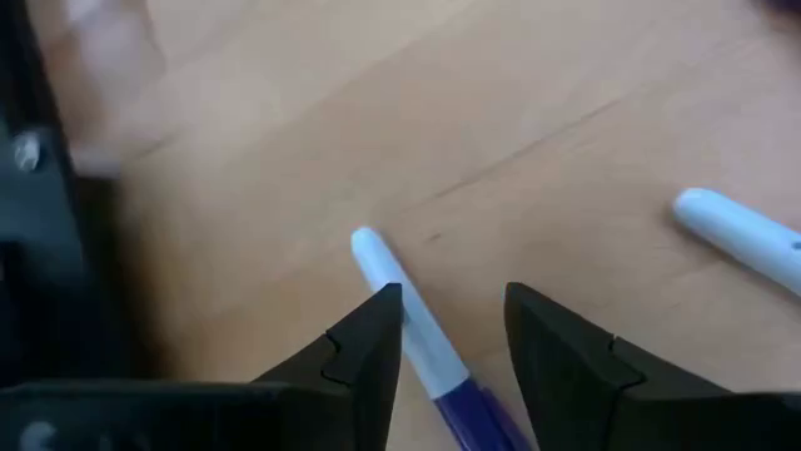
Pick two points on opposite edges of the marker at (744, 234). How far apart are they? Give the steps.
Actual size ~ 1.1 cm
Endpoints: (733, 255), (757, 213)
Apparent size = sqrt((757 - 733)**2 + (255 - 213)**2) = 48 px
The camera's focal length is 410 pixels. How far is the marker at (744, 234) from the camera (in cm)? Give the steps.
Depth = focal length * actual size / apparent size = 410 * 1.1 / 48 = 9.4 cm
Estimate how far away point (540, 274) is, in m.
0.11
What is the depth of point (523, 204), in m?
0.12
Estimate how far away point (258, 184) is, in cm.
14.8
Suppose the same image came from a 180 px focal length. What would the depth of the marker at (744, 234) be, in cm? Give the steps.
Depth = focal length * actual size / apparent size = 180 * 1.1 / 48 = 4.1 cm
